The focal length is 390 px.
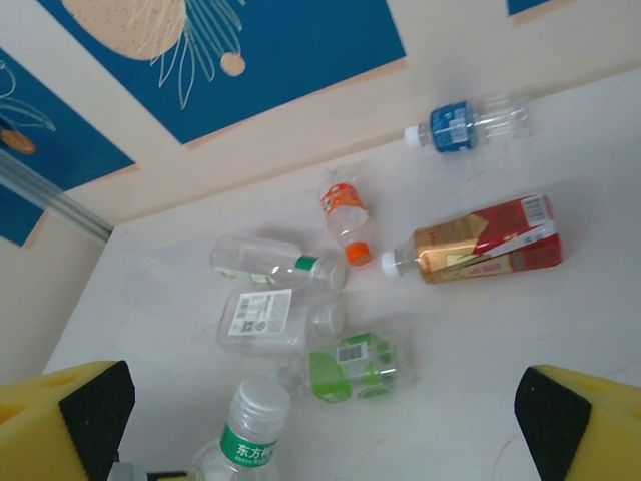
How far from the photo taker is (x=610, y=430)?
6.6cm

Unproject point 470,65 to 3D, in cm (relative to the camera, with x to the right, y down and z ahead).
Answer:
(20.2, -23.2, 51.9)

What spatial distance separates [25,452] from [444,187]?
52.7 centimetres

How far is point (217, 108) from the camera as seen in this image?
2.065ft

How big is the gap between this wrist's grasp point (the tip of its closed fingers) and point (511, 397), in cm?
33.8

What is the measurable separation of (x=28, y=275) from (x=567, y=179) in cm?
97.7

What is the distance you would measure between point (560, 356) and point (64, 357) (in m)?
0.815

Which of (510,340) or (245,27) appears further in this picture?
(245,27)

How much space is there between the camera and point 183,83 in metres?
0.598

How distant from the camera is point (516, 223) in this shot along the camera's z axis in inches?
14.99

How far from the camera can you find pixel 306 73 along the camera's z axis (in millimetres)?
558

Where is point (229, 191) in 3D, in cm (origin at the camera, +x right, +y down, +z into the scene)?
(-17.6, -9.6, 78.1)

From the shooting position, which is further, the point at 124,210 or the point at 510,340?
the point at 124,210

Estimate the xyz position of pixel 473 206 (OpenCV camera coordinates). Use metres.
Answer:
(0.194, -0.042, 0.493)

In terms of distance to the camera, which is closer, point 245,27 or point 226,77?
point 245,27

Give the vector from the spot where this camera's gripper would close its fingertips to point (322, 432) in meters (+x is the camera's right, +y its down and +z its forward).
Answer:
(0.002, 0.176, 0.334)

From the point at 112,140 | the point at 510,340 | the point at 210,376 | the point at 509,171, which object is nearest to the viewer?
the point at 510,340

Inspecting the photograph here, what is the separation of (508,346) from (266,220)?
422 millimetres

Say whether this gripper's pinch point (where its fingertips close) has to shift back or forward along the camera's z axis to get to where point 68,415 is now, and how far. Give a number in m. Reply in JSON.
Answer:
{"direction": "back", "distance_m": 0.021}

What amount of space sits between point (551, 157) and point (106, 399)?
53.0 cm

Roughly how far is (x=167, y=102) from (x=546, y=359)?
0.624 meters

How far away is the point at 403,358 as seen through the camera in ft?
1.411

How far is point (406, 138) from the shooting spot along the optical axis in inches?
22.17

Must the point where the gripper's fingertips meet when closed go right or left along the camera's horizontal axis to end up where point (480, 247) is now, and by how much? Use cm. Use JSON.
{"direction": "right", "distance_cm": 16.0}

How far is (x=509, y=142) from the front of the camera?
0.520 metres

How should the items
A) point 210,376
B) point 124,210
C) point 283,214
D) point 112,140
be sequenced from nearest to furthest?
1. point 210,376
2. point 283,214
3. point 112,140
4. point 124,210

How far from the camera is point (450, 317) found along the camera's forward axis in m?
0.430
